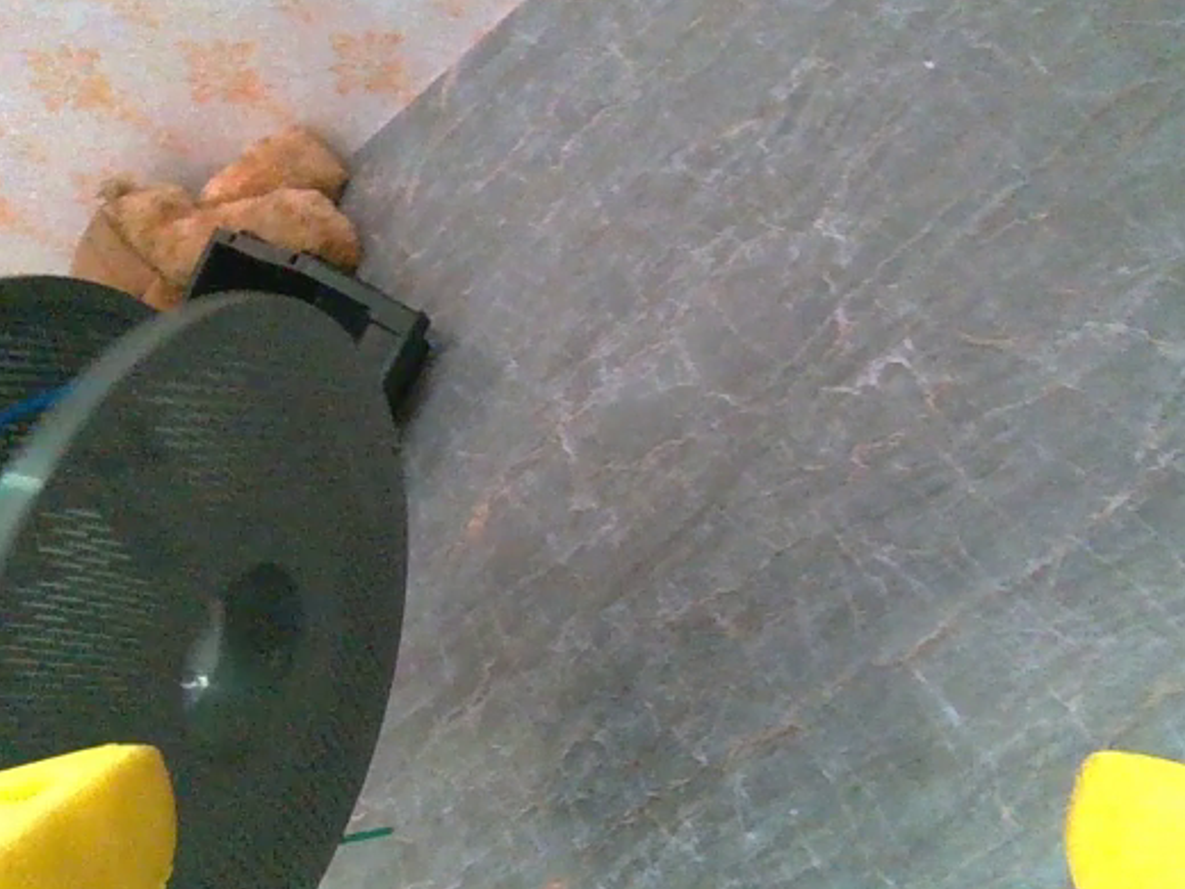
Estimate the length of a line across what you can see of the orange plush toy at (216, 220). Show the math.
Physical span ≈ 17.3 cm
Edges: (76, 250), (335, 196)
Span in the image = √((335 - 76)² + (250 - 196)²) = 265 px
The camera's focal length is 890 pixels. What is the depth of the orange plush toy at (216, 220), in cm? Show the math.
Depth = focal length × physical span / span in the image = 890 × 17.3 / 265 = 58.1 cm
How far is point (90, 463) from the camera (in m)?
0.182
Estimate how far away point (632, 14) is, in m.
0.489
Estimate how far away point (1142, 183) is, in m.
0.284
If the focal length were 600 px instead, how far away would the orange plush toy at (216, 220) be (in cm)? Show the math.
Depth = focal length × physical span / span in the image = 600 × 17.3 / 265 = 39.2 cm
